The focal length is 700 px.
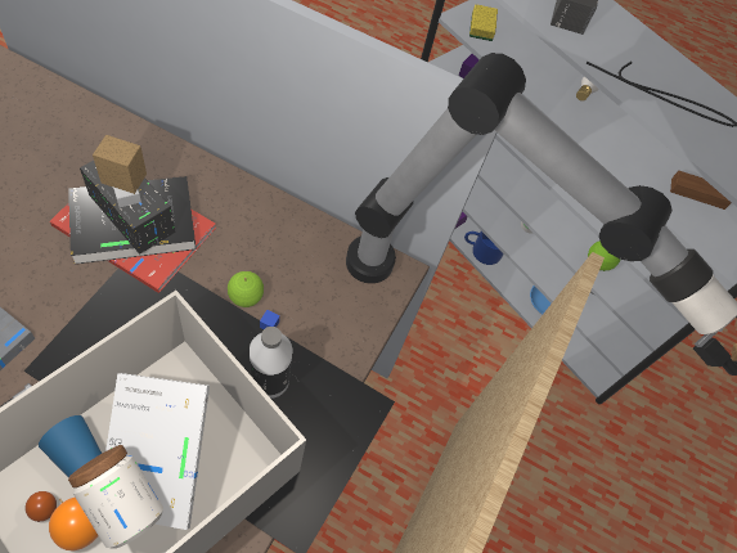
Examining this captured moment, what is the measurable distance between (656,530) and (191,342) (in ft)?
4.256

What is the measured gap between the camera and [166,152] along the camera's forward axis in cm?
137.5

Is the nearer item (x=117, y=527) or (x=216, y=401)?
(x=117, y=527)

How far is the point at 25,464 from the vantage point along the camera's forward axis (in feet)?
3.415

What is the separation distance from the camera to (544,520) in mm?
1750

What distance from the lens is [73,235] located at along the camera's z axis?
1200 millimetres

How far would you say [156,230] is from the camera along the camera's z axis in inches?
46.59

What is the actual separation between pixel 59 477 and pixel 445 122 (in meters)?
0.771

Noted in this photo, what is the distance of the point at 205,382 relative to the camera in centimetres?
114.6

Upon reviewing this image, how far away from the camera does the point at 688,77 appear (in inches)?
56.69

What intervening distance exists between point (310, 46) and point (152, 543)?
0.784 m

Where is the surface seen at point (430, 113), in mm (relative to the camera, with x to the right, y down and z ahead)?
(93, -247, 1066)

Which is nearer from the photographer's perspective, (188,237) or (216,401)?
(216,401)

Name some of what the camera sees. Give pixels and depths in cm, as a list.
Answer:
- jar (116, 497): 87.4 cm
- bottle (270, 362): 103.9 cm

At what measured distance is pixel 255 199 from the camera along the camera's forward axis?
1.348 m

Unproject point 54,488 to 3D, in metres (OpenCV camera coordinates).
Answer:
(-0.473, 0.319, 1.031)

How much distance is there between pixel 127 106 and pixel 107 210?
14.16 inches
